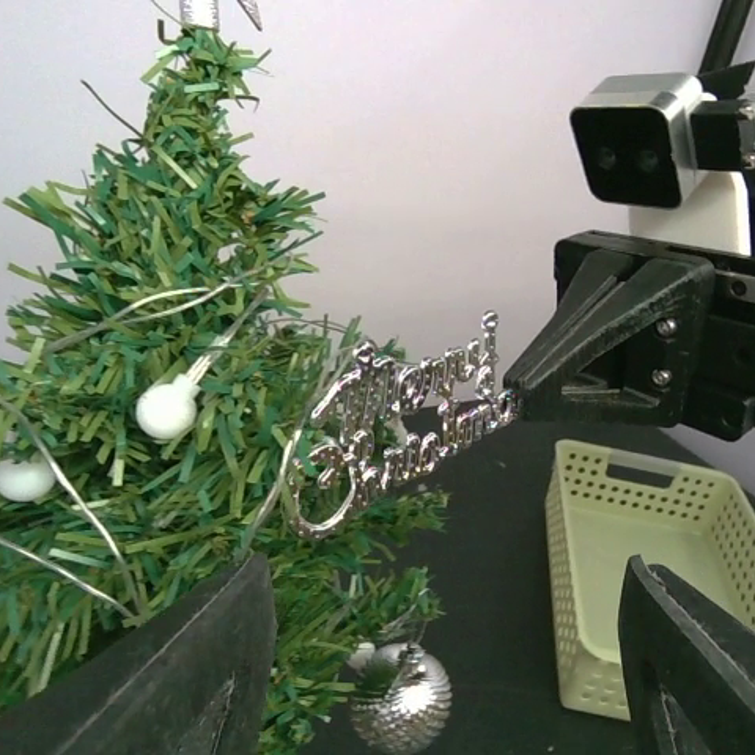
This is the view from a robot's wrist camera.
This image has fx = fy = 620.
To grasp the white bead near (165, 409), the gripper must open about 1.6 cm.
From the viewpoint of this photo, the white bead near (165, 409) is 16.9 cm away.
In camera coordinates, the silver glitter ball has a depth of 27.0 cm.
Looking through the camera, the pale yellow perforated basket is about 72.3 cm away.
